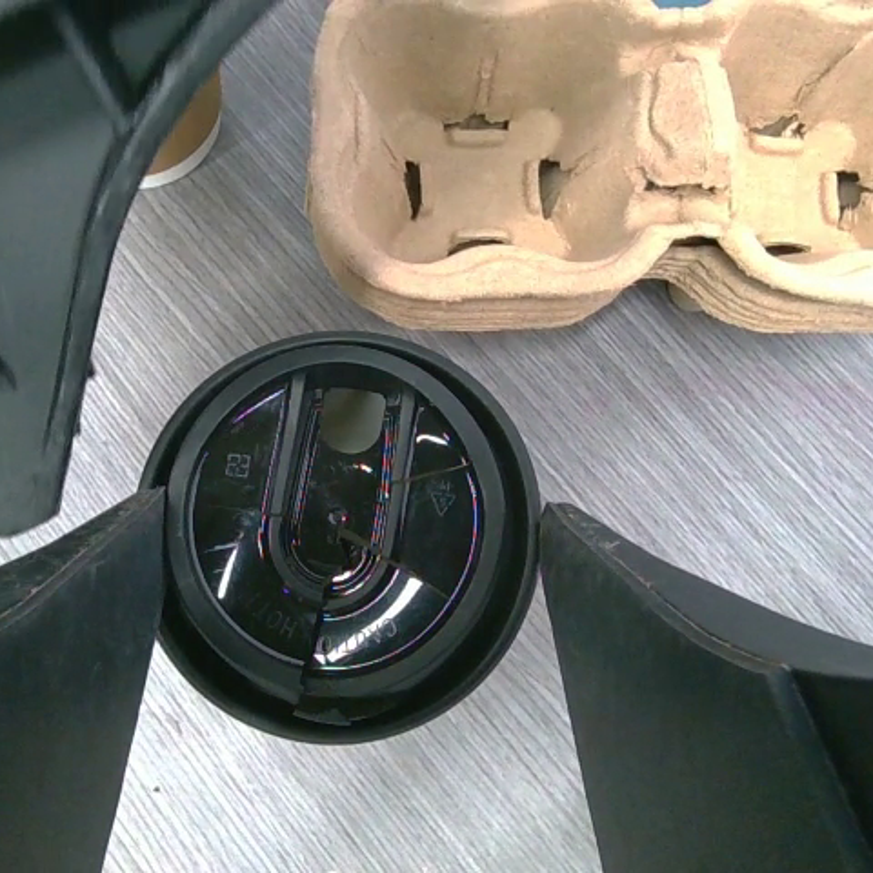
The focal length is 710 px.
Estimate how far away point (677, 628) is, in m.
0.085
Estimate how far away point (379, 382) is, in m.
0.146
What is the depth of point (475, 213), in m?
0.238
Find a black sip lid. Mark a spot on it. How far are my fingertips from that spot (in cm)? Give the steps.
Where the fingertips would meet: pixel (352, 521), depth ~ 14.9 cm
Black sip lid: pixel (350, 482), depth ~ 14.6 cm
Ahead = object depth - fingertip depth = 14.6 - 14.9 = -0.3 cm
Right of the fingertips ~ -0.1 cm
Down from the fingertips ~ -0.8 cm
Straight-line distance = sqrt(ahead**2 + right**2 + down**2) = sqrt((-0.3)**2 + (-0.1)**2 + (-0.8)**2) = 0.9 cm
